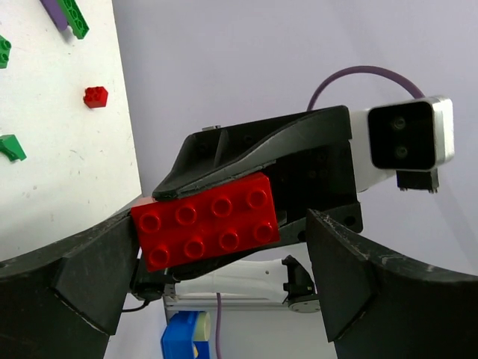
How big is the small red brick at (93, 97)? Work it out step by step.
Real size ≈ 3.9 cm
Edges: (84, 97), (107, 97)
Apparent size = 107 − 84 = 23 px
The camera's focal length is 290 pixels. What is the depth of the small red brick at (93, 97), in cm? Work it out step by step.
Distance from the camera = focal length × real size ÷ apparent size = 290 × 3.9 ÷ 23 = 49.2 cm
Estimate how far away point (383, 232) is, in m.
0.761
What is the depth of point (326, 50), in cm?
67.4
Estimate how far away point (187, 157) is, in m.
0.167
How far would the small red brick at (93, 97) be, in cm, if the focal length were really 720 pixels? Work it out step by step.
Distance from the camera = focal length × real size ÷ apparent size = 720 × 3.9 ÷ 23 = 122.1 cm
